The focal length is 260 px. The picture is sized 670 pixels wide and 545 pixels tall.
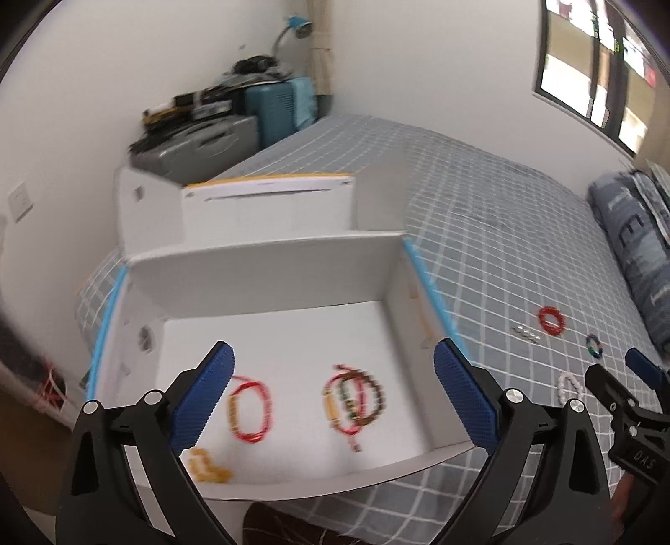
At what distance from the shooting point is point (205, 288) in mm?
287

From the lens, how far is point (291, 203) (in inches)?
18.72

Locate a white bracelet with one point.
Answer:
(570,388)

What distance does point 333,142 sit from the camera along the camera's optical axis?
0.89 metres

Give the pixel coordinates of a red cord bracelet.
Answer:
(249, 413)

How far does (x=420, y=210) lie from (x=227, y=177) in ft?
1.80

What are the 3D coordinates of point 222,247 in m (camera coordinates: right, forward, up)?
(-0.117, 0.252, 0.030)

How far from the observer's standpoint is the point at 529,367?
0.29 metres

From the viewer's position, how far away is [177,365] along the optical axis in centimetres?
27.4

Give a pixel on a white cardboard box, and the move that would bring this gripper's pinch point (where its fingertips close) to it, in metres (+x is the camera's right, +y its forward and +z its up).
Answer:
(268, 273), offset (-0.074, 0.160, 0.038)

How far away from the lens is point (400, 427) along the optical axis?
0.25 metres

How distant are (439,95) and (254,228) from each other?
1.05m

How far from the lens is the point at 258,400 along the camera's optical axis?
0.26 metres

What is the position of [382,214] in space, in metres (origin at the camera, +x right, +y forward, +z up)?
(0.071, 0.360, 0.089)

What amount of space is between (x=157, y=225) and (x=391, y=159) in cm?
35.3

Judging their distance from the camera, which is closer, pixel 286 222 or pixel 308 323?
pixel 308 323

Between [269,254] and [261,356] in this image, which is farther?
[261,356]

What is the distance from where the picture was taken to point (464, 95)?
83.6 centimetres

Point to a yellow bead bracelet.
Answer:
(207,465)

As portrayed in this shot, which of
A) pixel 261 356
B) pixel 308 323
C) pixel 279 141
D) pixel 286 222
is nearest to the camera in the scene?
pixel 261 356
